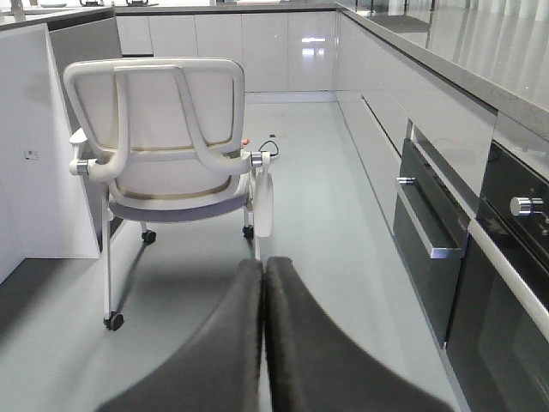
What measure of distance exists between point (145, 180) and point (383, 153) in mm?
1095

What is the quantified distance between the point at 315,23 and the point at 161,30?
4.298 feet

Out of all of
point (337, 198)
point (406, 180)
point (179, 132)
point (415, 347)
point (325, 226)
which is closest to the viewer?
point (179, 132)

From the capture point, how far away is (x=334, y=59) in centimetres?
373.4

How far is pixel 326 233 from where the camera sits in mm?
1865

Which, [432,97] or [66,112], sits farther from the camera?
[66,112]

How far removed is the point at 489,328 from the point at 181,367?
954mm

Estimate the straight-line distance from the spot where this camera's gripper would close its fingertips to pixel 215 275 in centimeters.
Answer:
152.1

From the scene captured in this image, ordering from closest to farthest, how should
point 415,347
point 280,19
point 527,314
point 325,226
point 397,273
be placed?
point 527,314 → point 415,347 → point 397,273 → point 325,226 → point 280,19

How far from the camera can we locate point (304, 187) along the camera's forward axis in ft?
7.526

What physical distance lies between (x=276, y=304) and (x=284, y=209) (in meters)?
1.983

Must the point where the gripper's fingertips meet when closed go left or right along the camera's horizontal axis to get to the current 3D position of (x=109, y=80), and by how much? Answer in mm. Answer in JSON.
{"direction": "left", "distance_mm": 358}

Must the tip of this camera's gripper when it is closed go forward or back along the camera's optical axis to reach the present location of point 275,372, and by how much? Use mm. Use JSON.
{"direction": "back", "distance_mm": 26}

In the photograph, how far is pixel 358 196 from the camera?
2164 mm

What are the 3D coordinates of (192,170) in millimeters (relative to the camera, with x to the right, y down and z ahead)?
(-195, -44, 1134)

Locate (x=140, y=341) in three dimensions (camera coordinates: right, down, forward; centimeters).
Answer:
(-38.4, 47.4, 131.1)

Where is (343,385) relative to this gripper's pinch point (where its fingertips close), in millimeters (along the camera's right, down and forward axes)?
(11, -1, -58)

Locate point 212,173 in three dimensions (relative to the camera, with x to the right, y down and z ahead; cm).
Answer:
(-14.5, -3.6, 115.6)

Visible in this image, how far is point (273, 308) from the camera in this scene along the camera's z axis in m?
0.100

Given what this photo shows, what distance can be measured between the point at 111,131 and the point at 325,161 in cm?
171.1

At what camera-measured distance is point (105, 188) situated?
49.56 inches

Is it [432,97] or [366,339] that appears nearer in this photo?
[432,97]

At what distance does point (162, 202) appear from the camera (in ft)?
3.898

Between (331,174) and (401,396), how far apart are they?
2410 mm

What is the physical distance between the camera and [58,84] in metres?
1.411

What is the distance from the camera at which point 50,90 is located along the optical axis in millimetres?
1410

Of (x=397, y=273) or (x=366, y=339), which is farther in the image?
(x=397, y=273)
